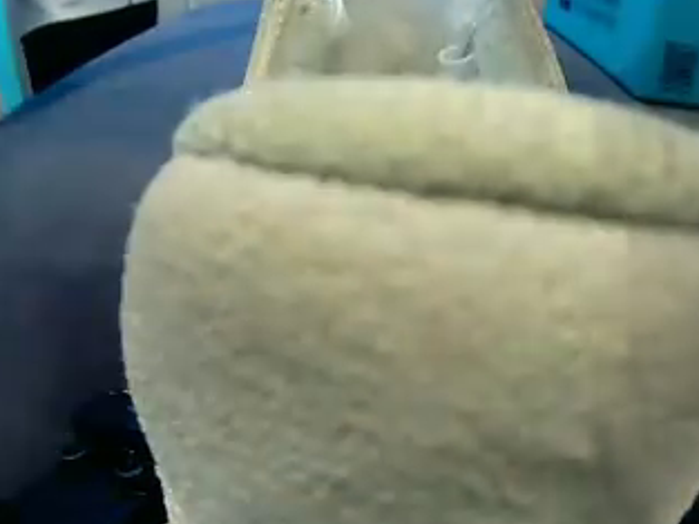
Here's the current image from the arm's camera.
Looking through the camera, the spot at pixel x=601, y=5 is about 40.4 cm away.
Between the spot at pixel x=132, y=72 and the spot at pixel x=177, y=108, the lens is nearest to the spot at pixel x=177, y=108.
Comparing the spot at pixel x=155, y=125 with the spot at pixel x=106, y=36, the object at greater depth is the spot at pixel x=106, y=36.
